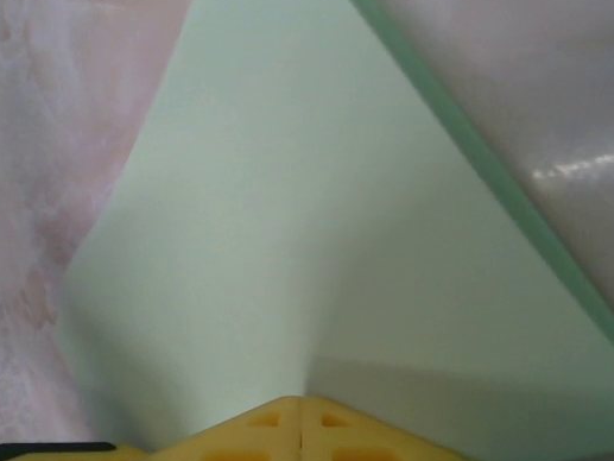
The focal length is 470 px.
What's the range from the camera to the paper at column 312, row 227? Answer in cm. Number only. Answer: 8.2
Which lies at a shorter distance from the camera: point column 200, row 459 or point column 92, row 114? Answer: point column 200, row 459
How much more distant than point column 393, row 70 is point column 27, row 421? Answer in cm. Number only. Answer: 18.7
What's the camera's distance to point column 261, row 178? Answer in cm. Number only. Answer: 8.9
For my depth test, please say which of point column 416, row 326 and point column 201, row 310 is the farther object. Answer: point column 201, row 310
